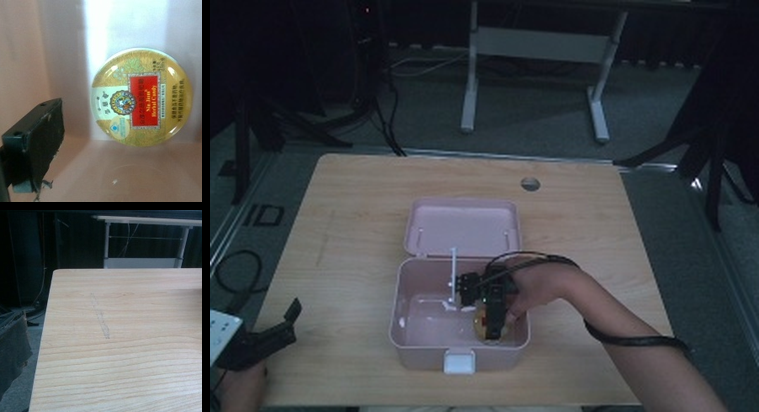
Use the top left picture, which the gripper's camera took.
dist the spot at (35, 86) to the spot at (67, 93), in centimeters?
2.8 centimeters
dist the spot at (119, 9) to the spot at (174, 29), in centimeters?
4.2 centimeters
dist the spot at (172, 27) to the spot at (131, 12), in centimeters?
3.1 centimeters
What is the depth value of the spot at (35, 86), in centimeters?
16.2 centimeters
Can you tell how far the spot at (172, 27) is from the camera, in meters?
0.127 meters
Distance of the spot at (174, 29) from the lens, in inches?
5.0 inches
